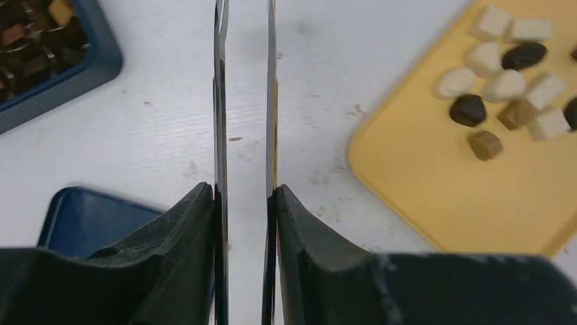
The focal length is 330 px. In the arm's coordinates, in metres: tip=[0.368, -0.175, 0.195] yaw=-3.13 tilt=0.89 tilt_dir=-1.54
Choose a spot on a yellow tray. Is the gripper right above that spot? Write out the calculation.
Yellow tray: at (495, 206)
Going straight down, the gripper lands at: (255, 168)
Error right in the picture ≈ 0.240 m
Error up in the picture ≈ -0.034 m
Picture right, in the arm's axes = (cos(yaw), sin(yaw)) = (cos(-3.13), sin(-3.13)) = (-1.000, -0.012)
Picture up, in the arm's axes = (-sin(yaw), cos(yaw)) = (0.012, -1.000)
Move = error right × picture right + error up × picture up = 0.240 × (-1.000, -0.012) + (-0.034) × (0.012, -1.000) = (-0.240, 0.031) m
New position = tip + move = (0.368, -0.175) + (-0.240, 0.031) = (0.128, -0.144) m
Distance to move = √((-0.240)² + 0.031²) = 0.242 m
Lined up (within 0.02 m)? 0.242 ≥ 0.02, so no
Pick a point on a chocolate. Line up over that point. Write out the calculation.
Chocolate: at (467, 112)
Going straight down, the gripper lands at: (255, 168)
Error right in the picture ≈ 0.200 m
Error up in the picture ≈ 0.057 m
Picture right, in the arm's axes = (cos(yaw), sin(yaw)) = (cos(-3.13), sin(-3.13)) = (-1.000, -0.012)
Picture up, in the arm's axes = (-sin(yaw), cos(yaw)) = (0.012, -1.000)
Move = error right × picture right + error up × picture up = 0.200 × (-1.000, -0.012) + 0.057 × (0.012, -1.000) = (-0.199, -0.059) m
New position = tip + move = (0.368, -0.175) + (-0.199, -0.059) = (0.169, -0.234) m
Distance to move = √((-0.199)² + (-0.059)²) = 0.208 m
Lined up already (within 0.02 m)? 0.208 ≥ 0.02, so no
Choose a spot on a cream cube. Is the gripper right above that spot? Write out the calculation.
Cream cube: at (489, 29)
Going straight down, the gripper lands at: (255, 168)
Error right in the picture ≈ 0.217 m
Error up in the picture ≈ 0.133 m
Picture right, in the arm's axes = (cos(yaw), sin(yaw)) = (cos(-3.13), sin(-3.13)) = (-1.000, -0.012)
Picture up, in the arm's axes = (-sin(yaw), cos(yaw)) = (0.012, -1.000)
Move = error right × picture right + error up × picture up = 0.217 × (-1.000, -0.012) + 0.133 × (0.012, -1.000) = (-0.215, -0.136) m
New position = tip + move = (0.368, -0.175) + (-0.215, -0.136) = (0.153, -0.311) m
Distance to move = √((-0.215)² + (-0.136)²) = 0.254 m
Lined up (within 0.02 m)? 0.254 ≥ 0.02, so no
